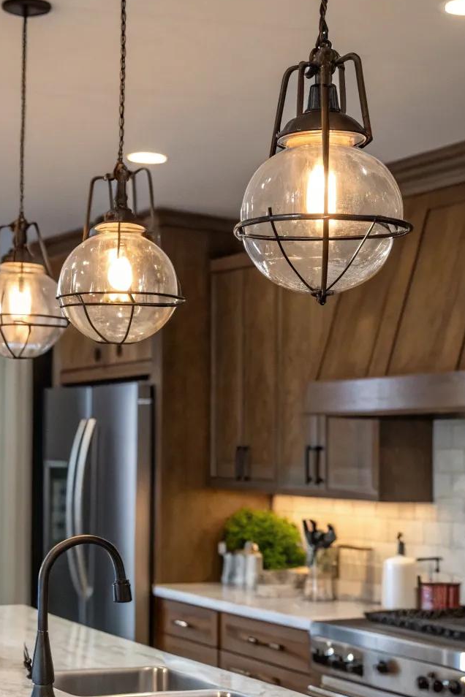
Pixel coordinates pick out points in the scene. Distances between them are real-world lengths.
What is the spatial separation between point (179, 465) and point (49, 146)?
1795 mm

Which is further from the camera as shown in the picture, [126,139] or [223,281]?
[223,281]

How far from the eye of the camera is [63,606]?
6.13m

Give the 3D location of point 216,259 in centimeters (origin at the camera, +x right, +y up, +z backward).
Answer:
(-8, 43, -589)

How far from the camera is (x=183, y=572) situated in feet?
18.7

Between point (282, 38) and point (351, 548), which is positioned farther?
point (351, 548)

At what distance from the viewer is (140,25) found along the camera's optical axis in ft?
10.9

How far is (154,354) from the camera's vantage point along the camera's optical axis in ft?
18.9

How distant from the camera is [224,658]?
201 inches

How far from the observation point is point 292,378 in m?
5.38

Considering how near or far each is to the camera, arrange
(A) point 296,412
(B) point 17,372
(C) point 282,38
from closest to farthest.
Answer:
(C) point 282,38
(A) point 296,412
(B) point 17,372

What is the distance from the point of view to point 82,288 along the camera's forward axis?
262 centimetres

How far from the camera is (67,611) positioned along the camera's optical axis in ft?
19.9

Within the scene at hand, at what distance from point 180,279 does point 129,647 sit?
2637 millimetres

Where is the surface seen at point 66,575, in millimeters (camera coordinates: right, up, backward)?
(-858, -1170, -6099)

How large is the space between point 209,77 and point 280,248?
2002 millimetres

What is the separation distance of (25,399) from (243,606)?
122 inches

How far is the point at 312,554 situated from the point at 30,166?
2.05 m

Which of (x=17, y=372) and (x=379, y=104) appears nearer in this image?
(x=379, y=104)

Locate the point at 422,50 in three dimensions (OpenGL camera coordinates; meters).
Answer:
(0.54, 0.85, -3.49)

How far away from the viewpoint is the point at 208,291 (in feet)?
19.4

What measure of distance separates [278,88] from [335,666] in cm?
206

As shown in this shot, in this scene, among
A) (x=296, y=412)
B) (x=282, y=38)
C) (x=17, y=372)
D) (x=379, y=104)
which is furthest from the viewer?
(x=17, y=372)
